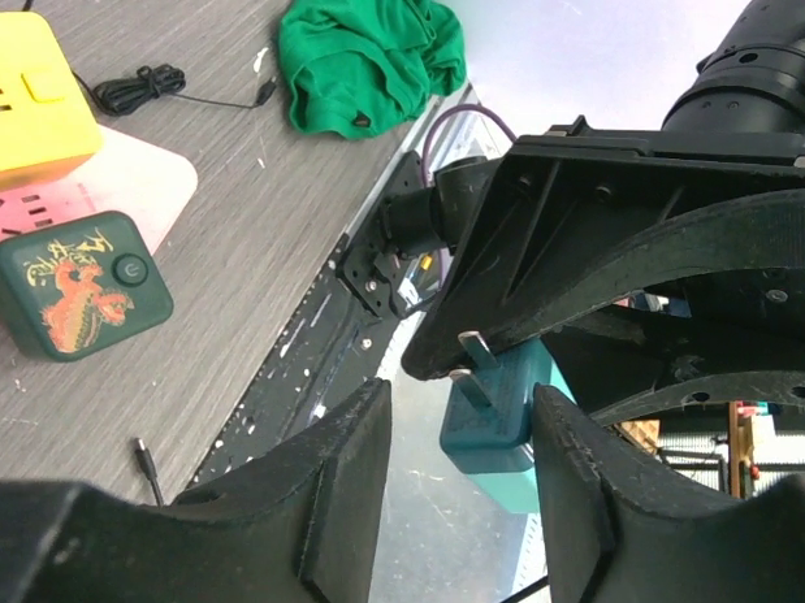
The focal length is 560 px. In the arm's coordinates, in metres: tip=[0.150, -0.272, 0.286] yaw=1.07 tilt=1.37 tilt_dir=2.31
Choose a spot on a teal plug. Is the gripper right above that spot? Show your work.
Teal plug: at (485, 428)
Where the gripper would land: (18, 435)
Error right in the picture ~ 0.007 m
Error up in the picture ~ -0.012 m
Picture right, in the arm's axes = (cos(yaw), sin(yaw)) = (cos(1.07), sin(1.07)) = (0.480, 0.877)
Picture up, in the arm's axes = (-sin(yaw), cos(yaw)) = (-0.877, 0.480)
Move = error right * picture right + error up * picture up = 0.007 * (0.480, 0.877) + (-0.012) * (-0.877, 0.480) = (0.014, 0.000) m
New position = tip + move = (0.150, -0.272) + (0.014, 0.000) = (0.164, -0.272) m
Distance to move = sqrt(0.014**2 + 0.000**2) = 0.014 m
Lined up (within 0.02 m)? 0.014 < 0.02, so yes
